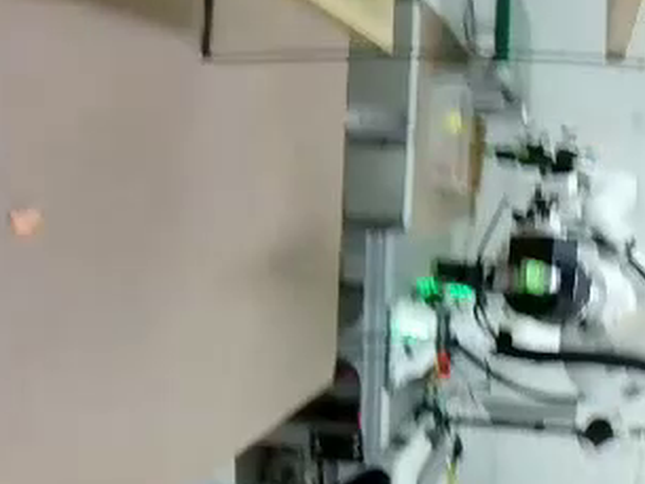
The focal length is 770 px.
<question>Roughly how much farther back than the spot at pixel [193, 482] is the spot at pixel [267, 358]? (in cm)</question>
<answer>15.6 cm</answer>
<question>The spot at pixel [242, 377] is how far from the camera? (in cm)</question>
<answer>75.4 cm</answer>
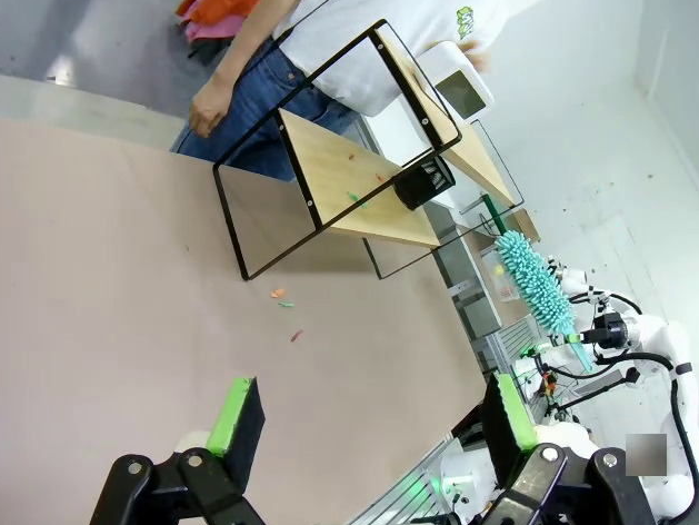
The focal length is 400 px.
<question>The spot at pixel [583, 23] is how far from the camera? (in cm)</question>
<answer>209.3 cm</answer>
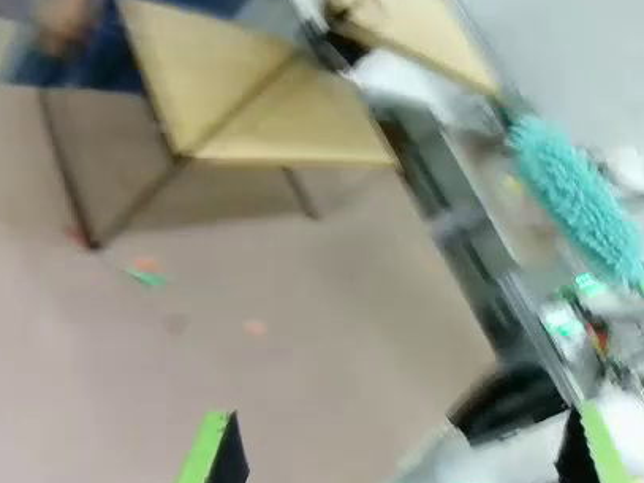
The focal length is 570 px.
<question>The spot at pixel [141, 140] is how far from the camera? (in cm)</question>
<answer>68.1 cm</answer>
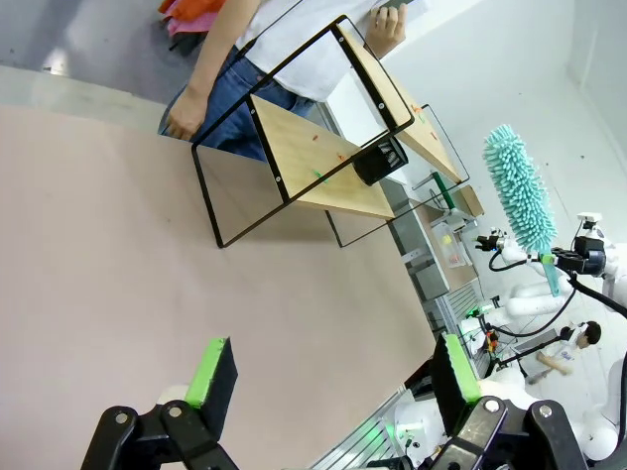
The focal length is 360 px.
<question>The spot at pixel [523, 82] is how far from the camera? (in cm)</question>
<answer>291.0 cm</answer>
